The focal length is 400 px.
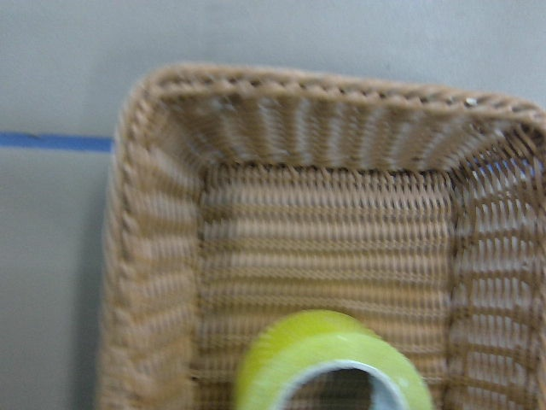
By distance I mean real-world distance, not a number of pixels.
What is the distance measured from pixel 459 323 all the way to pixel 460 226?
64 millimetres

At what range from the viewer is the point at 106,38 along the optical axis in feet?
0.86

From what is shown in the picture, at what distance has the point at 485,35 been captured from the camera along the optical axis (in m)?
0.29

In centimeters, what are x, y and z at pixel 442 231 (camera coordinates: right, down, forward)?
(11.4, 1.6, 26.8)

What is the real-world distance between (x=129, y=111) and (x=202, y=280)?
11.3cm

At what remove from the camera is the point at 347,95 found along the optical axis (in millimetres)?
209

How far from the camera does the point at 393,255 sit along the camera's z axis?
0.27 m

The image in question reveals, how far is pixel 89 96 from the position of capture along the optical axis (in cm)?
25.8

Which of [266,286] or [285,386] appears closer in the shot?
[285,386]

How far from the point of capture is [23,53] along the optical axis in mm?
256

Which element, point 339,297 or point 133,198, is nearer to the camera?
point 133,198

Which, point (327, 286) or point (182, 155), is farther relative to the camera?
point (327, 286)

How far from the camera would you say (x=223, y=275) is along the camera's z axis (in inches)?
10.07

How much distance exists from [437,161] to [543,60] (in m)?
0.13

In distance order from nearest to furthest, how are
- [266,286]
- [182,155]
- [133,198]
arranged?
[133,198] → [182,155] → [266,286]

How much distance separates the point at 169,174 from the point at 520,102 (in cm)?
19.9

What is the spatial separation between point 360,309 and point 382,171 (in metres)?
0.09

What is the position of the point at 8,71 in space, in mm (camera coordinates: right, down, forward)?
(-170, -88, 254)

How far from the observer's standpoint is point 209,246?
255 millimetres

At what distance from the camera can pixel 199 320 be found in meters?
0.25

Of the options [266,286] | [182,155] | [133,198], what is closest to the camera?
[133,198]

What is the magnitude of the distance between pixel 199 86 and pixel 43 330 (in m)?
0.18

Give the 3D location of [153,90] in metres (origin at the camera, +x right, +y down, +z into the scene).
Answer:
(-0.061, -0.059, 0.201)
